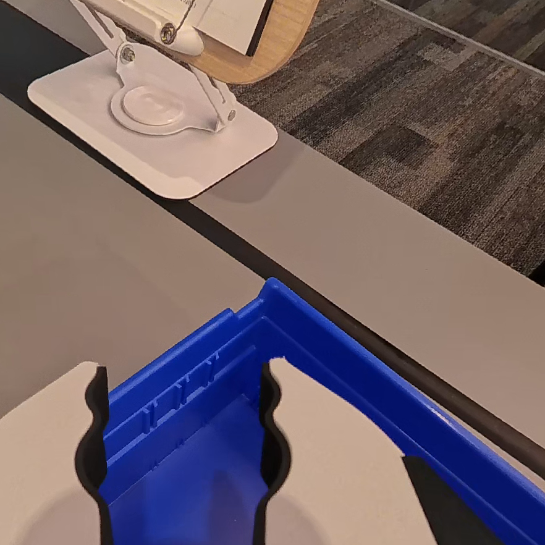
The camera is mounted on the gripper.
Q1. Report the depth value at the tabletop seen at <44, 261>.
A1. 38.9 cm.

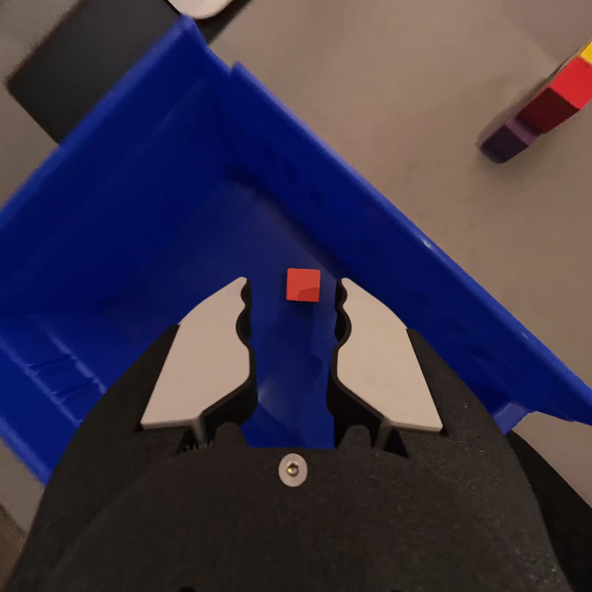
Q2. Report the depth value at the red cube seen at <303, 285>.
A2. 19.0 cm.

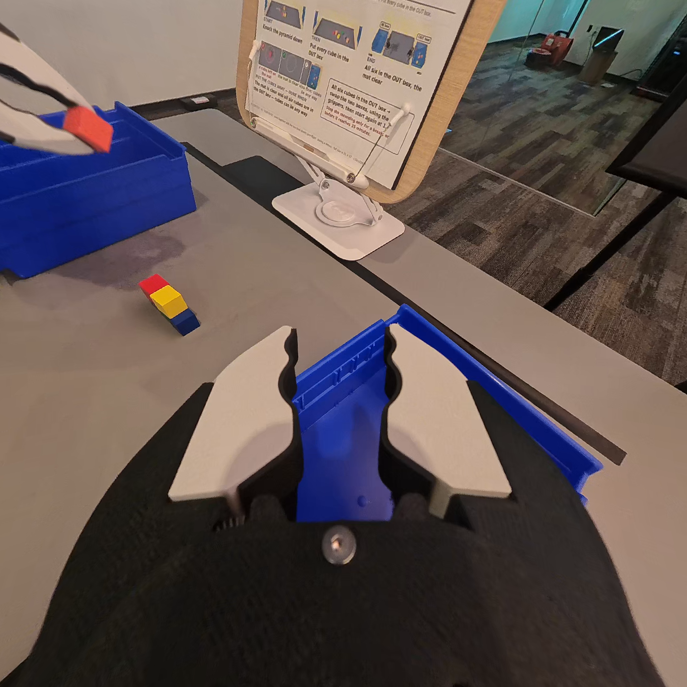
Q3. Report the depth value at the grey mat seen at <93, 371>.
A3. 33.3 cm.

